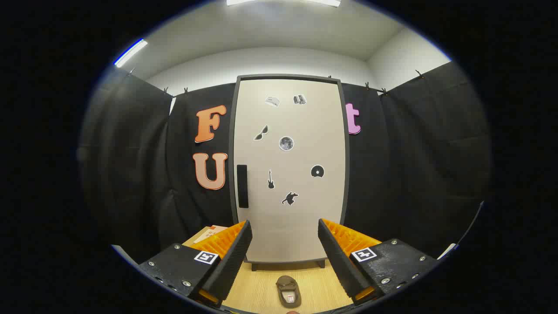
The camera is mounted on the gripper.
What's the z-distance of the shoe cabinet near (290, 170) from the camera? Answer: 16.4 in or so.
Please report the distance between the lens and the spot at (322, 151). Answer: About 16.4 in.
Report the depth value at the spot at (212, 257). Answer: It's roughly 2.6 in from the lens.
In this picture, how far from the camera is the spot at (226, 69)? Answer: Around 41.8 in.
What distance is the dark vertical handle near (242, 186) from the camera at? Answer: Maybe 15.8 in.
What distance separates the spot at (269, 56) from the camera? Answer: 44.4 in from the camera.
